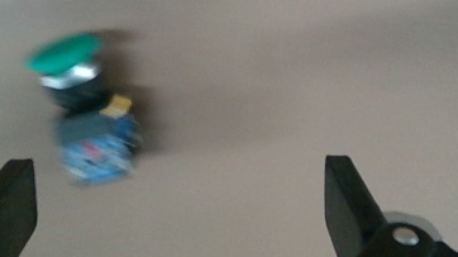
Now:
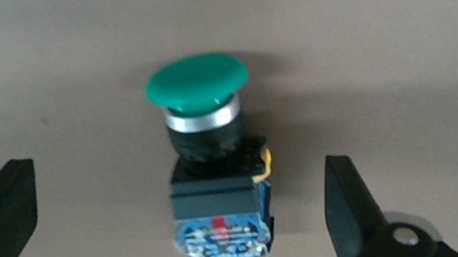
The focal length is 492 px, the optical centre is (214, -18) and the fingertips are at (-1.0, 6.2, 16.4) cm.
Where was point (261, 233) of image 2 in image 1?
[123, 152]
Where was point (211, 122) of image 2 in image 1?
[78, 79]
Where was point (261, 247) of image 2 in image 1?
[126, 163]
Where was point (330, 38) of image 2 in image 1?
[156, 13]
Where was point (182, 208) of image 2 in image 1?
[64, 140]
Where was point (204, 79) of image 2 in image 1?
[65, 50]
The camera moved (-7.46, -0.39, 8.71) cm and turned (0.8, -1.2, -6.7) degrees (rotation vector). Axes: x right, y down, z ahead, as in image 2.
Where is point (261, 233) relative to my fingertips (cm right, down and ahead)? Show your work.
Same point in image 1: (123, 152)
Lens distortion: small
Without the rotation = (123, 152) rotated by (-0.8, 1.2, 6.7) degrees = (114, 148)
Shift in x = 114 − 261 = -147 px
Pixels from centre = 114 − 214 = -100 px
Depth = (focal length × move right − pixels from centre × move ahead) / shift = (492 × (-7.46) − (-100) × 8.71) / (-147) = (-3670.32 − (-871)) / (-147) = -2799.32 / (-147) = 19.0 cm
Right of the camera = (x − centre x) × depth / focal length = (261 − 214) × 19.0 / 492 = 1.8 cm
Down from the camera = (y − centre y) × depth / focal length = (233 − (-18)) × 19.0 / 492 = 9.7 cm
Offset = (right, down, depth) − fingertips = (1.8, 9.7, 19.0) − (-1.0, 6.2, 16.4) = (2.8, 3.5, 2.6) cm
Would the fingertips close on that exact spot? no
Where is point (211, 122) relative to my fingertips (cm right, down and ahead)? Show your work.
Same point in image 1: (78, 79)
Lens distortion: small
Without the rotation = (78, 79) rotated by (-0.8, 1.2, 6.7) degrees = (78, 70)
Shift in x = 78 − 211 = -133 px
Pixels from centre = 78 − 214 = -136 px
Depth = (focal length × move right − pixels from centre × move ahead) / shift = (492 × (-7.46) − (-136) × 8.71) / (-133) = (-3670.32 − (-1184.56)) / (-133) = -2485.76 / (-133) = 18.7 cm
Right of the camera = (x − centre x) × depth / focal length = (211 − 214) × 18.7 / 492 = -0.1 cm
Down from the camera = (y − centre y) × depth / focal length = (122 − (-18)) × 18.7 / 492 = 5.3 cm
Offset = (right, down, depth) − fingertips = (-0.1, 5.3, 18.7) − (-1.0, 6.2, 16.4) = (0.9, -0.9, 2.3) cm
Would the fingertips close on that exact spot? no
